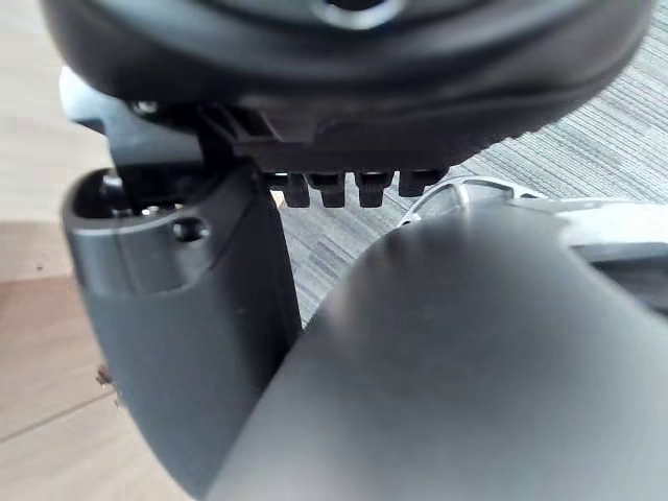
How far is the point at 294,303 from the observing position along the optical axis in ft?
0.242

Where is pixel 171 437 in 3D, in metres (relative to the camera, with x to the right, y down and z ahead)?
(-0.031, 0.034, 0.058)

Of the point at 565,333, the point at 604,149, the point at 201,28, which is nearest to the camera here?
the point at 201,28

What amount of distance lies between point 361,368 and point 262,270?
0.088ft

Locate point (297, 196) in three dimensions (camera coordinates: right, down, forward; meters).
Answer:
(-0.015, -0.020, 0.111)

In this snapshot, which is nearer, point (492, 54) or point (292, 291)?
point (492, 54)

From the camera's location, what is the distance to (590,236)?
0.382 ft

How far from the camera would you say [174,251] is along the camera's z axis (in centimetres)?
4.8

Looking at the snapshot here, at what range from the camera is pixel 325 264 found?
2.247 ft

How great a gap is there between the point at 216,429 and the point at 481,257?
0.075m

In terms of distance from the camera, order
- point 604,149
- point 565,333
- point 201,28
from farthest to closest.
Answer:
1. point 604,149
2. point 565,333
3. point 201,28

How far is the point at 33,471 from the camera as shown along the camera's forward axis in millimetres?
452

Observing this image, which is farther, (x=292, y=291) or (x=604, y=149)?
(x=604, y=149)

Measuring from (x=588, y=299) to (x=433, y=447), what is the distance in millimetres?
51

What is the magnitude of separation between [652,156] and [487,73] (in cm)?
66.0

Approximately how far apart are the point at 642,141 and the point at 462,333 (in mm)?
654

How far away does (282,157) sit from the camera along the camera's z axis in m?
0.067

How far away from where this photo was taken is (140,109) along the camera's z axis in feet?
0.159

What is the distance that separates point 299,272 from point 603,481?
67.9cm

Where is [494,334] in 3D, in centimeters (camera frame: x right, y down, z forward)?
(3.0, 1.5, 6.1)

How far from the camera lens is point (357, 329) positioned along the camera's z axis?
0.235 feet

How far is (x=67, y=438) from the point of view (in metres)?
0.512

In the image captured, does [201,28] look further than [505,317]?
No
